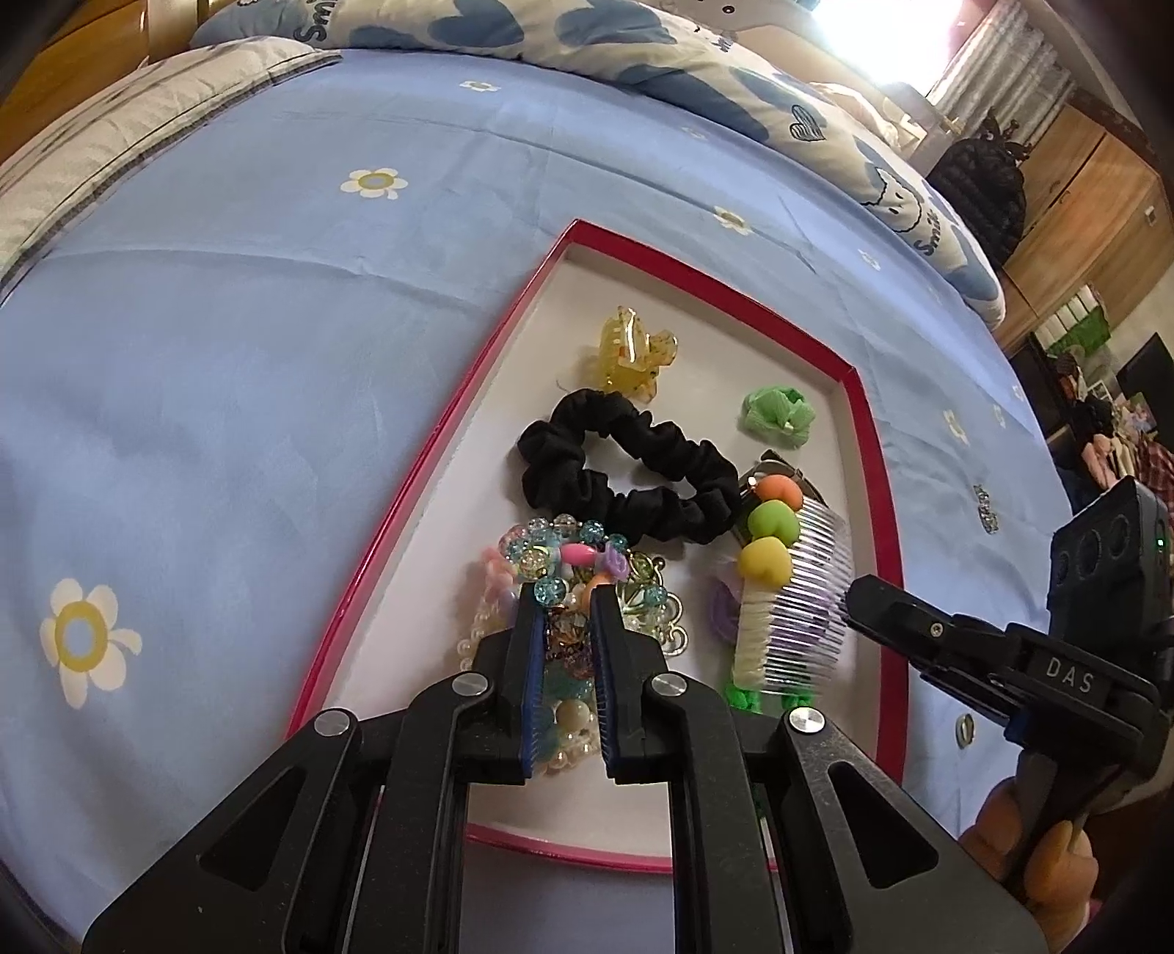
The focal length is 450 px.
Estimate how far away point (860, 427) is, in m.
0.238
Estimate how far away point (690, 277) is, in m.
0.250
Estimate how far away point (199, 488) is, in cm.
12.2
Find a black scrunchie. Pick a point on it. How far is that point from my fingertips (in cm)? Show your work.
Where the fingertips would meet: at (565, 602), depth ~ 13.1 cm
Black scrunchie: at (556, 485), depth ~ 15.0 cm
Forward = object depth - fingertip depth = 15.0 - 13.1 = 1.9 cm
Right of the fingertips ~ -0.3 cm
Down from the fingertips ~ -3.4 cm
Total distance = sqrt(forward**2 + right**2 + down**2) = sqrt(1.9**2 + (-0.3)**2 + (-3.4)**2) = 3.9 cm
